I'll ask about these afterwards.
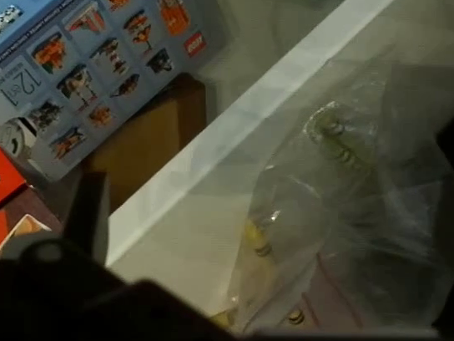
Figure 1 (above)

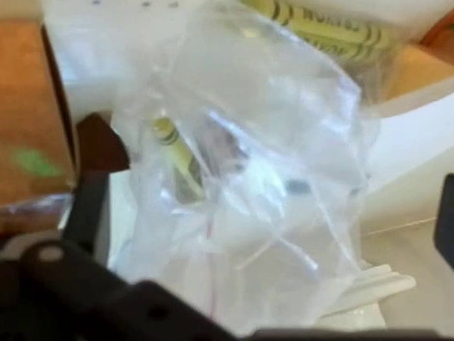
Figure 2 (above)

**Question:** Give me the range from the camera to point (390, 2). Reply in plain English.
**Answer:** I'd estimate 0.224 meters.

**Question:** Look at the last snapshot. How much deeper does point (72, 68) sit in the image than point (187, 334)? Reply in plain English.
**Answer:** Something like 0.103 meters.

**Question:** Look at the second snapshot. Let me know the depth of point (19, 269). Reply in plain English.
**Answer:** Somewhere near 0.110 meters.

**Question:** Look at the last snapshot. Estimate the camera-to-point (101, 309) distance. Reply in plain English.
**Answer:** Estimated at 0.092 meters.

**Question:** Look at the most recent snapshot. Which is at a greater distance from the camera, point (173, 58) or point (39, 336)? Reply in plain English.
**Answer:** The more distant is point (173, 58).

